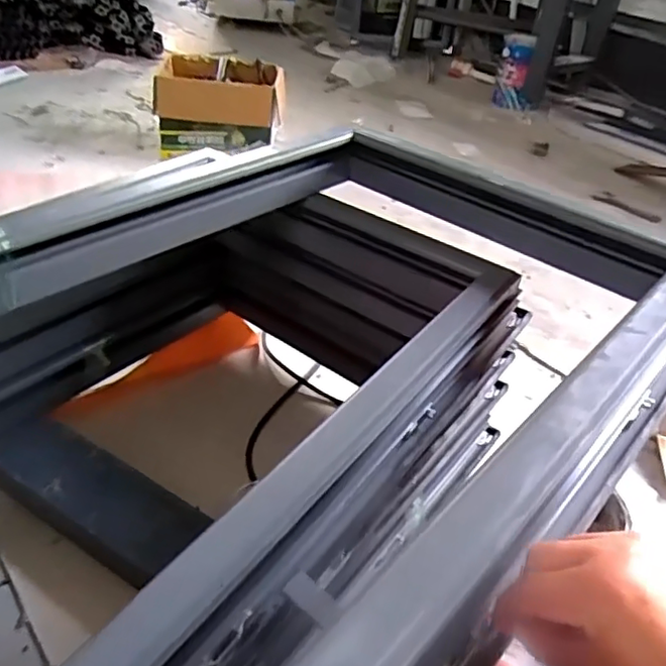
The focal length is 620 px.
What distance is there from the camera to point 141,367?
1.004 m

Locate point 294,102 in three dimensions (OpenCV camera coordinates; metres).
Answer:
(-0.139, -0.827, 2.221)

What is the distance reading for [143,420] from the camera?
3.137ft

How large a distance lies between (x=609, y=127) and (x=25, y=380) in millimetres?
2557

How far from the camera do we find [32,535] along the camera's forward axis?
789 mm

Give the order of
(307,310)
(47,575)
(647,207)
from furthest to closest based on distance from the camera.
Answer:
(647,207), (307,310), (47,575)

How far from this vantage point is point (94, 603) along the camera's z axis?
722 millimetres

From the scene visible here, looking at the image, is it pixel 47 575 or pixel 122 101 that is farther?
pixel 122 101

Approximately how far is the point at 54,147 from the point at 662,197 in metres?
1.922

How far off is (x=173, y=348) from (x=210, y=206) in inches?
14.74

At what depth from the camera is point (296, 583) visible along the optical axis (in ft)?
1.467

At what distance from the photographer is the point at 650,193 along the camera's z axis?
2.079 m

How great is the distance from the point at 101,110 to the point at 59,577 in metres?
1.708

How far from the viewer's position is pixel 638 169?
2.220 meters

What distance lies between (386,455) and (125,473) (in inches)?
16.23

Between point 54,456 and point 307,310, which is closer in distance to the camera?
point 54,456

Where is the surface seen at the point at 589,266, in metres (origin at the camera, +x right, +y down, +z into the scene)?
(0.300, -0.077, 0.724)

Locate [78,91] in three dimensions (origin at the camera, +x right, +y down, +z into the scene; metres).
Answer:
(-0.892, -0.846, 2.169)

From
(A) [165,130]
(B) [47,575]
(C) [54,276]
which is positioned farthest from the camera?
(A) [165,130]

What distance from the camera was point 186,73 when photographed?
5.652 feet

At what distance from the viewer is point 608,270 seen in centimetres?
71.1

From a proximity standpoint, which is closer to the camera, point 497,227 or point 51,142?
point 497,227

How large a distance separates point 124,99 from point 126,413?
5.232ft
